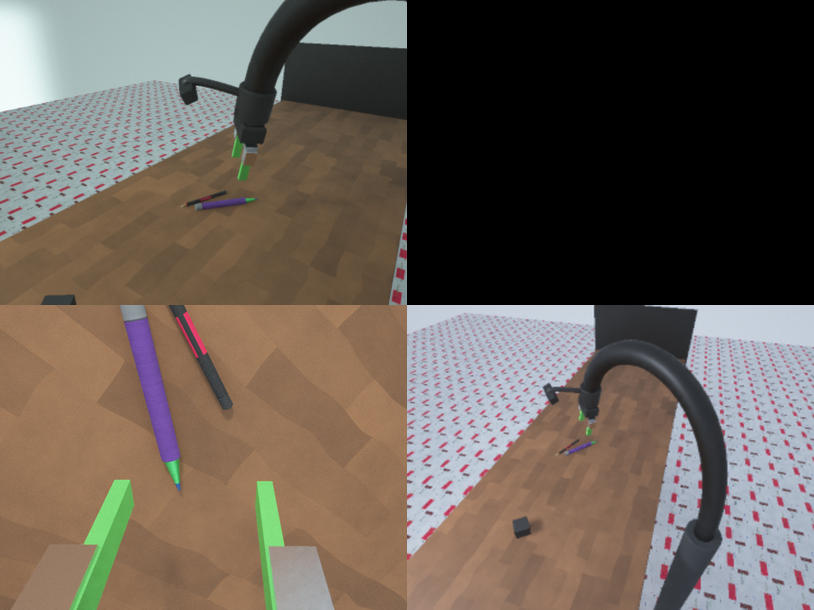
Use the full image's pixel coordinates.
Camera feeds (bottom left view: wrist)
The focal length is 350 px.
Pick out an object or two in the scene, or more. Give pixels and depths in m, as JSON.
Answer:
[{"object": "pen", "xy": [202, 355], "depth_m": 0.215}, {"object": "marker", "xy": [152, 386], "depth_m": 0.213}]

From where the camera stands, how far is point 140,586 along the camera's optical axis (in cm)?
30.0

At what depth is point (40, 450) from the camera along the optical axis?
23.3 centimetres

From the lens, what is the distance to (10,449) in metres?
0.229

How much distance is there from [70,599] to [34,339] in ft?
0.504

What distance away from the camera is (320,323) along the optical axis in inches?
8.94

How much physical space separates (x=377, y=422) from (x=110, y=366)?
205mm

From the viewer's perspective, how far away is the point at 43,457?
0.770ft

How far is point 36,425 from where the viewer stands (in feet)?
0.738

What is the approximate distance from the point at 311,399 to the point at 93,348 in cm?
15.1

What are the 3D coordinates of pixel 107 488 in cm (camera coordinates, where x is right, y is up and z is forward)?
(-6.8, -2.2, 25.3)

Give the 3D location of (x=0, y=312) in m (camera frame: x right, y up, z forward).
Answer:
(-0.108, 0.078, 0.195)

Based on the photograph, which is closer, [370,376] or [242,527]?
[370,376]

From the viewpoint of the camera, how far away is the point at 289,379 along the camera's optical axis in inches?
9.48

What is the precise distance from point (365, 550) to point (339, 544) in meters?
0.034

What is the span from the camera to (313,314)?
22.4 centimetres
